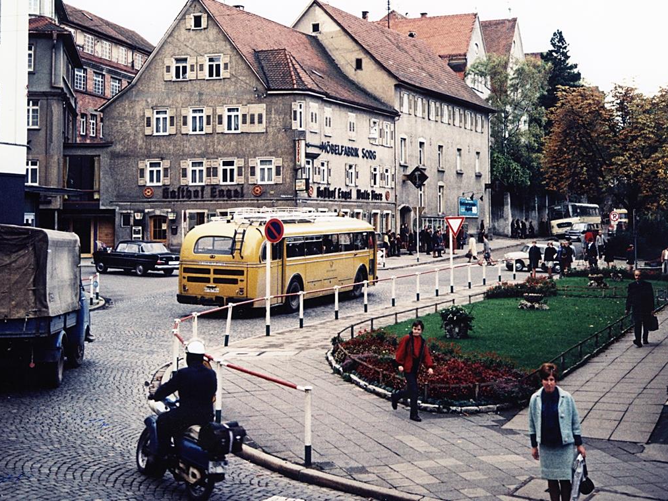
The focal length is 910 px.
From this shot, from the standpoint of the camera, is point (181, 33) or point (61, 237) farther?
point (181, 33)

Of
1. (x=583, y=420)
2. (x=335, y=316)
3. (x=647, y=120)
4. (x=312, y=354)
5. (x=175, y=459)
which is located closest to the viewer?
(x=175, y=459)

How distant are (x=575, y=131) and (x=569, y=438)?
46.8 metres

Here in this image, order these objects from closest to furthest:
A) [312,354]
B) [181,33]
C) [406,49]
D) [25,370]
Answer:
[25,370]
[312,354]
[181,33]
[406,49]

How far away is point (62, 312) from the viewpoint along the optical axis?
588 inches

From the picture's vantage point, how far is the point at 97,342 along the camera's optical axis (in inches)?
805

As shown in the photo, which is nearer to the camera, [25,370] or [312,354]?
[25,370]

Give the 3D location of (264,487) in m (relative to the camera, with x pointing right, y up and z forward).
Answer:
(-0.77, -2.60, 10.00)

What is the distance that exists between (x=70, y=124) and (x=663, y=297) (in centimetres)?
3804

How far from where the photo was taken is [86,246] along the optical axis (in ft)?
174

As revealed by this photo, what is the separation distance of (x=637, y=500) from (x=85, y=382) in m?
9.66

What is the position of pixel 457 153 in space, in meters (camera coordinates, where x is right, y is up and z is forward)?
(9.19, 7.21, 67.71)

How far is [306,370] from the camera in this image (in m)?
16.5

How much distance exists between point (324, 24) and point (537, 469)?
174 feet

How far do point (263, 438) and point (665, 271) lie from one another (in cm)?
2289

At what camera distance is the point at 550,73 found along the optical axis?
238ft

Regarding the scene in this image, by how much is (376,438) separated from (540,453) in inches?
133

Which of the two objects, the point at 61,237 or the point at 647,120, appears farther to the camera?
the point at 647,120

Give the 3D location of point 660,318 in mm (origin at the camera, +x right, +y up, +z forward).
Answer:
(8515, -1764, 23910)

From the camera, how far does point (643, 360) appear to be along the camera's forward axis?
17.6m

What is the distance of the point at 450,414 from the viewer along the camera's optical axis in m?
13.4

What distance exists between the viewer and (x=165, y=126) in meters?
51.7

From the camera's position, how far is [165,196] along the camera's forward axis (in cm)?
5174
